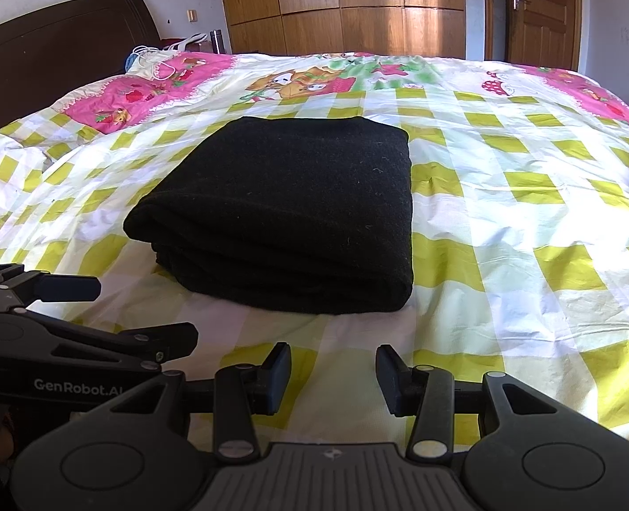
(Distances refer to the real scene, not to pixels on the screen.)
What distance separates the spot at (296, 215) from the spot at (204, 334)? 9.7 cm
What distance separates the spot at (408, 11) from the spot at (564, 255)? 224.5 cm
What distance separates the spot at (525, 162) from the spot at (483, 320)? 25.1 cm
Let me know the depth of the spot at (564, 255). 21.1 cm
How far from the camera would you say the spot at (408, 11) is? 169.5 cm
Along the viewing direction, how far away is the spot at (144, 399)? 7.2 cm
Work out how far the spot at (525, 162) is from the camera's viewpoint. 31.9 cm
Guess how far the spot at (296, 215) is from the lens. 20.0 cm
